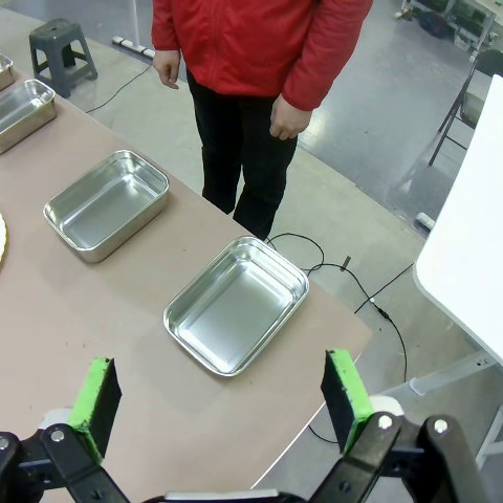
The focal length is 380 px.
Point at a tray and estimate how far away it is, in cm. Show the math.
Pixel: (234, 308)
Edges: (204, 270), (271, 338)
Apparent span = √((271 - 204)² + (338 - 270)²) = 95 px
Physical span ≈ 13.0 cm
Depth = focal length × physical span / apparent span = 380 × 13.0 / 95 = 52.0 cm
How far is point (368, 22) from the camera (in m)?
2.84
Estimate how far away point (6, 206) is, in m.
0.63
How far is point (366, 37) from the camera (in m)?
2.67
